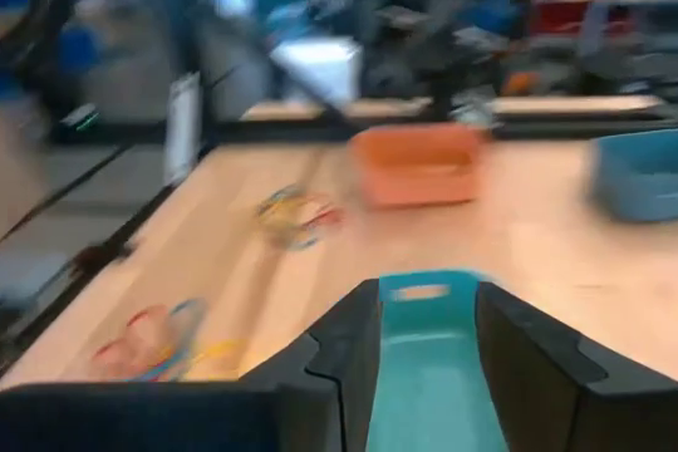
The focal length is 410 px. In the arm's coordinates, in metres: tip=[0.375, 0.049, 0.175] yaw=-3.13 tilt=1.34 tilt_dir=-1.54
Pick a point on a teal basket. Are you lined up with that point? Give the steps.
Teal basket: at (432, 408)
Going straight down, the gripper lands: below the image
Gap right in the image ≈ 0.006 m
Gap up in the image ≈ 0.080 m
Image right, in the arm's axes = (cos(yaw), sin(yaw)) = (cos(-3.13), sin(-3.13)) = (-1.000, -0.012)
Image up, in the arm's axes = (-sin(yaw), cos(yaw)) = (0.012, -1.000)
Move = gap right × image right + gap up × image up = 0.006 × (-1.000, -0.012) + 0.080 × (0.012, -1.000) = (-0.005, -0.080) m
Goal = tip + move = (0.375, 0.049) + (-0.005, -0.080) = (0.370, -0.031) m
Length of the move = √((-0.005)² + (-0.080)²) = 0.080 m
Lined up (within 0.02 m)? 0.080 ≥ 0.02, so no
